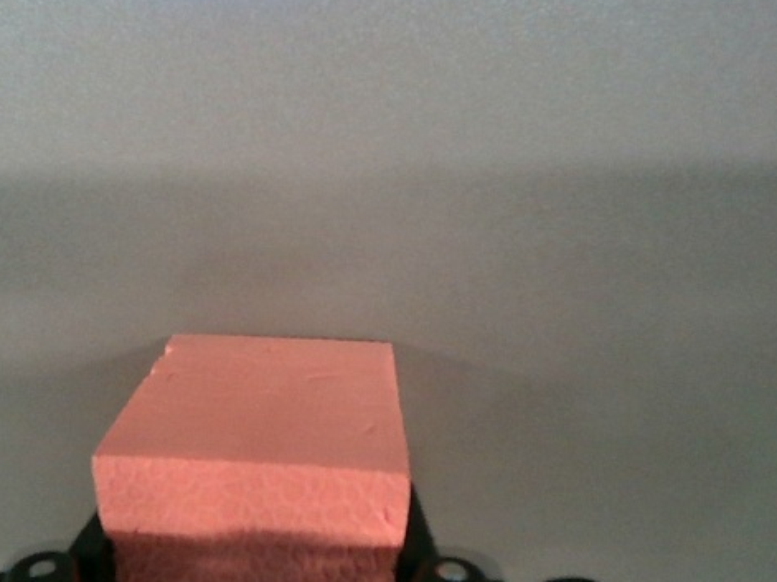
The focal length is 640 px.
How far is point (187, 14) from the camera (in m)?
0.14
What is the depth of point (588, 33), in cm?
14.3
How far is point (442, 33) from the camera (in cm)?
14.4
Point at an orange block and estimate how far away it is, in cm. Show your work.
Position in the image: (254, 472)
Endpoints: (99, 506), (406, 506)
Size in the image = 406 - 99 = 307 px
Real size ≈ 5.8 cm
Depth = focal length * real size / size in the image = 640 * 5.8 / 307 = 12.1 cm
